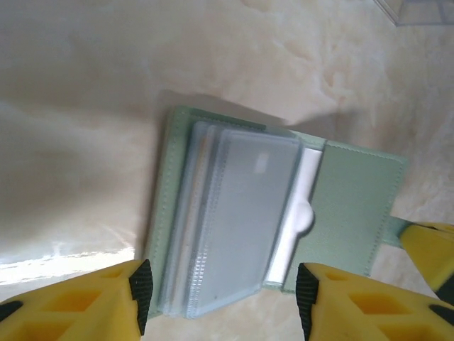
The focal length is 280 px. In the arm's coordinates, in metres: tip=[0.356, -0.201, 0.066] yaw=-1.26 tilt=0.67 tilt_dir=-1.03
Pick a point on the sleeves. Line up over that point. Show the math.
Sleeves: at (220, 291)
Where the gripper would land: (165, 223)
Offset right in the picture ~ 0.025 m
Offset up in the picture ~ -0.045 m
Picture right, in the arm's axes = (cos(yaw), sin(yaw)) = (cos(-1.26), sin(-1.26)) = (0.306, -0.952)
Picture up, in the arm's axes = (-sin(yaw), cos(yaw)) = (0.952, 0.306)
Move = offset right * picture right + offset up * picture up = 0.025 * (0.306, -0.952) + (-0.045) * (0.952, 0.306) = (-0.035, -0.038) m
New position = tip + move = (0.356, -0.201) + (-0.035, -0.038) = (0.321, -0.239) m
Length of the move = sqrt((-0.035)**2 + (-0.038)**2) = 0.052 m
Lined up before the move (within 0.02 m)? 0.052 >= 0.02, so no
